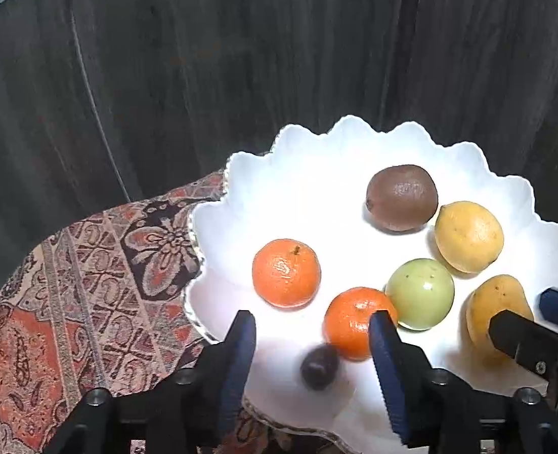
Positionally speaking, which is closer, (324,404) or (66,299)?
(324,404)

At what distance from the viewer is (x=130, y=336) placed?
0.676 ft

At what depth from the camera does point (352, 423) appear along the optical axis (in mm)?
131

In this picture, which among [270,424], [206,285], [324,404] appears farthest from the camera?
[206,285]

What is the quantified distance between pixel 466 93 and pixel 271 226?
1.070 ft

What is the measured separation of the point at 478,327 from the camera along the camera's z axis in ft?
0.530

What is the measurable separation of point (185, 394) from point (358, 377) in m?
0.138

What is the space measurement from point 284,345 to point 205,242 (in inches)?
3.16

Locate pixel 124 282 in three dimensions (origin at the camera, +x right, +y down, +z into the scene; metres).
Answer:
(-0.132, 0.045, 0.239)

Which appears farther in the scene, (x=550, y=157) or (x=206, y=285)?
(x=550, y=157)

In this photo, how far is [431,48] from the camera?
0.355 metres

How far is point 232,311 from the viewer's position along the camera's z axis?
175 millimetres

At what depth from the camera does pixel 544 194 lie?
28.0 cm

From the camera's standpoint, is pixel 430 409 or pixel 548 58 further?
pixel 548 58

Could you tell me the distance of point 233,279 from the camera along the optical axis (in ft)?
0.646

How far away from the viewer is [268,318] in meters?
0.199

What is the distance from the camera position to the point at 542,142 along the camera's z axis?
0.259 metres

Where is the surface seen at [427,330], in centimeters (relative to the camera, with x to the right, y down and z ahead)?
(10.4, 7.3, 19.3)

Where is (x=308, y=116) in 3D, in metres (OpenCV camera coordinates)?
(0.041, -0.166, 0.446)

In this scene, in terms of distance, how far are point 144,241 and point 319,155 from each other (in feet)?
0.580

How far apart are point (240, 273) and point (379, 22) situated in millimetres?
421

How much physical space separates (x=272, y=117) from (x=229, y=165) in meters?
0.224

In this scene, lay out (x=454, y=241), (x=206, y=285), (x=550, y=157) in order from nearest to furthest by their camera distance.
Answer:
(x=206, y=285), (x=454, y=241), (x=550, y=157)
